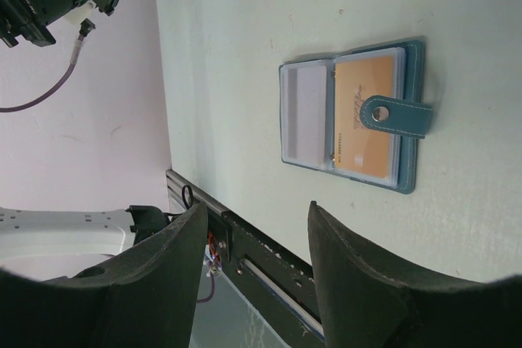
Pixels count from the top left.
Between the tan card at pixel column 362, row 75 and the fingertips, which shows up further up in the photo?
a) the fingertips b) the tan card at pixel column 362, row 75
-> b) the tan card at pixel column 362, row 75
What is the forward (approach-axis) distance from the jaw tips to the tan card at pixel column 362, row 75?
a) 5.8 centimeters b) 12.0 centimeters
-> b) 12.0 centimeters
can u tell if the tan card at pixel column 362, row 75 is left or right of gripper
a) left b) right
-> b) right
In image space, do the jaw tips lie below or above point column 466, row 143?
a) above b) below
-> b) below
